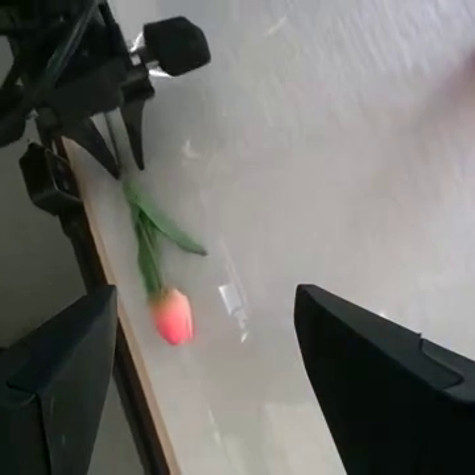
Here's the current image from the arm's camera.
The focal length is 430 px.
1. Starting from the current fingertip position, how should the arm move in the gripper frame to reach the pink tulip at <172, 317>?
1.4cm left / 13.1cm down / 20.6cm forward
